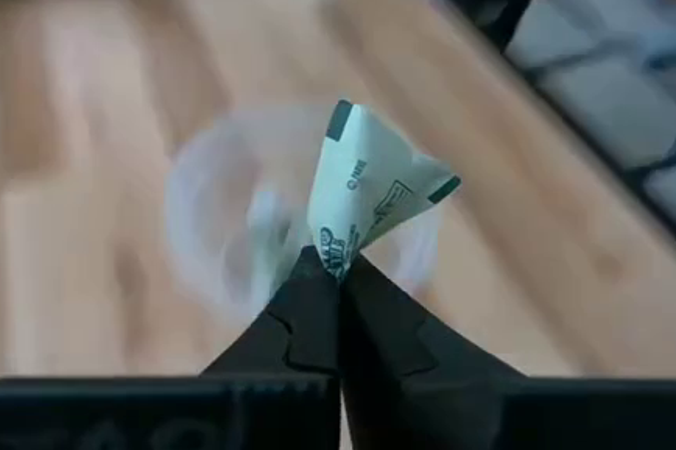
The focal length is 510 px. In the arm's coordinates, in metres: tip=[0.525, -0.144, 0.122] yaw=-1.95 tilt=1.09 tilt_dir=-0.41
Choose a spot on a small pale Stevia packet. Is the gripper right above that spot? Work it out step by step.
Small pale Stevia packet: at (379, 182)
Where the gripper would land: (338, 277)
Gap right in the image ≈ 0.005 m
Gap up in the image ≈ 0.006 m
Image right, in the arm's axes = (cos(yaw), sin(yaw)) = (cos(-1.95), sin(-1.95)) = (-0.370, -0.929)
Image up, in the arm's axes = (-sin(yaw), cos(yaw)) = (0.929, -0.370)
Move = gap right × image right + gap up × image up = 0.005 × (-0.370, -0.929) + 0.006 × (0.929, -0.370) = (0.004, -0.007) m
Target = tip + move = (0.525, -0.144) + (0.004, -0.007) = (0.529, -0.151) m
Length of the move = √(0.004² + (-0.007)²) = 0.008 m
Lined up (within 0.02 m)? 0.008 < 0.02, so yes
